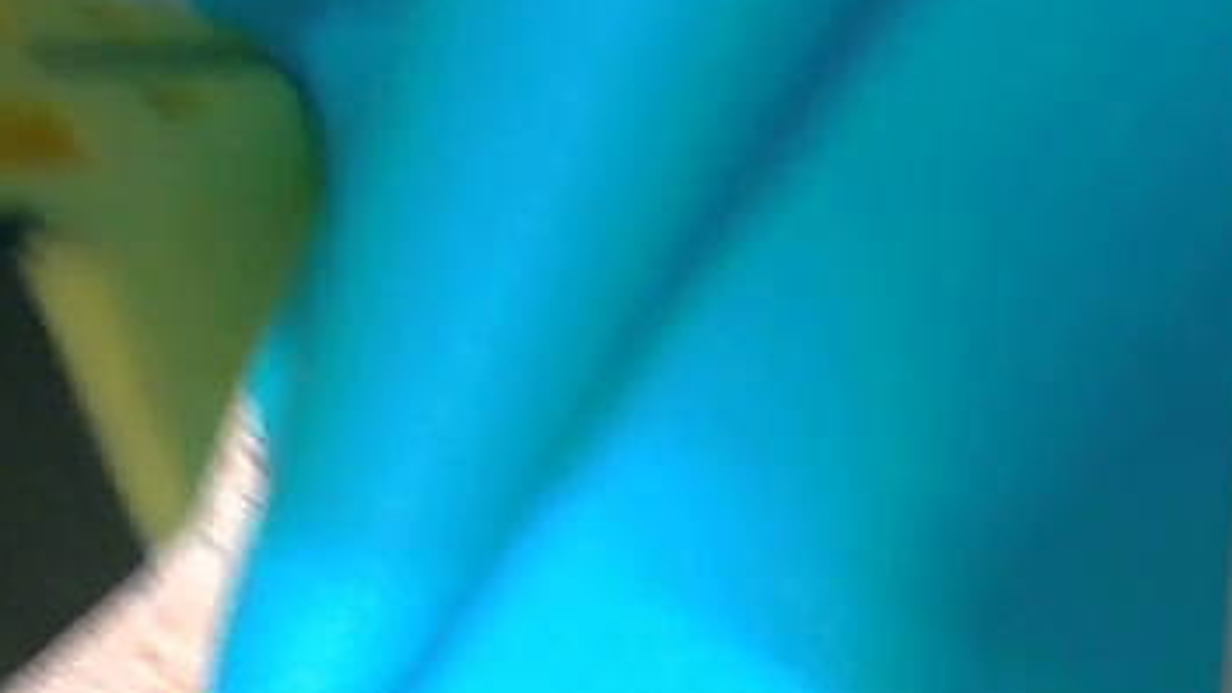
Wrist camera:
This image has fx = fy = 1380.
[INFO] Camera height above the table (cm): 8
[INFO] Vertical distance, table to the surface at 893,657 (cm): 0
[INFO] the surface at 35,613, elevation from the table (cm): 4
